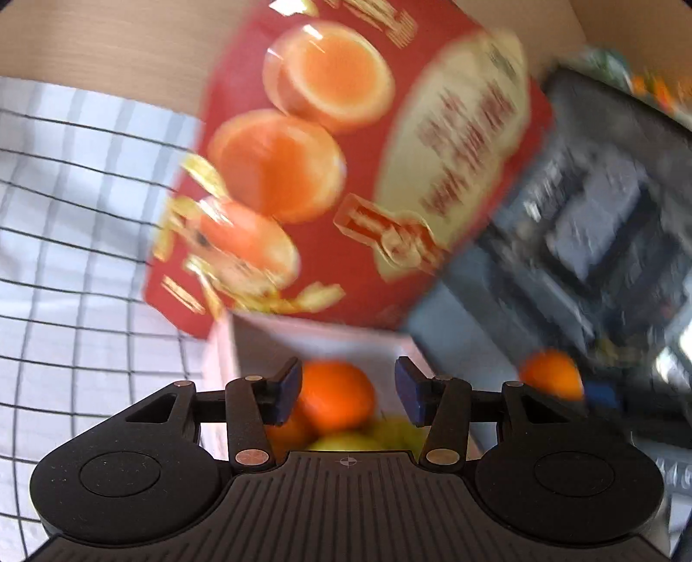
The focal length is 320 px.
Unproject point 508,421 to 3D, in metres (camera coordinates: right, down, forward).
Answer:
(0.040, 0.034, 0.067)

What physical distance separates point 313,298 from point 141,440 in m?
0.200

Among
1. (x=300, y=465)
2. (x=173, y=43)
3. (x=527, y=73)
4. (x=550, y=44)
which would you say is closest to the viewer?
(x=300, y=465)

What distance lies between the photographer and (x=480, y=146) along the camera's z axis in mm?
228

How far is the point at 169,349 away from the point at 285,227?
143mm

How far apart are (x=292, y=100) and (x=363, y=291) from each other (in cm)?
15.8

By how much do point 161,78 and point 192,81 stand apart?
2.8 cm

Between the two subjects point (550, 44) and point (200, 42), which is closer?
point (200, 42)

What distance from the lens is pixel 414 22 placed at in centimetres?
16.4

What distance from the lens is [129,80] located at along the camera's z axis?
6.84 inches

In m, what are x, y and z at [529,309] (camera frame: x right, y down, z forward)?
(0.208, 0.029, 0.326)

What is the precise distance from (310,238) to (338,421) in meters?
0.131

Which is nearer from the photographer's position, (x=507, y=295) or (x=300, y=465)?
(x=300, y=465)

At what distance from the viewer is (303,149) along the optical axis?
0.192 metres

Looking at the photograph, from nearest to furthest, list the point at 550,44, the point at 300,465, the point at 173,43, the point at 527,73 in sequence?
the point at 300,465 → the point at 173,43 → the point at 527,73 → the point at 550,44

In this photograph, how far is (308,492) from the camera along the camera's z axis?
0.161ft

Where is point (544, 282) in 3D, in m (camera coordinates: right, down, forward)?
(0.215, -0.002, 0.304)

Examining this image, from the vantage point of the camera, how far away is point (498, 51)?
192mm

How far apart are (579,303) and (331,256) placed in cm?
24.6

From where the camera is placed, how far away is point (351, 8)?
15.0 centimetres

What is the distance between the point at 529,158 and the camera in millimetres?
261

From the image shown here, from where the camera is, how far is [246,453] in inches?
2.38

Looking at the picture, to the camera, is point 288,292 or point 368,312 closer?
point 288,292
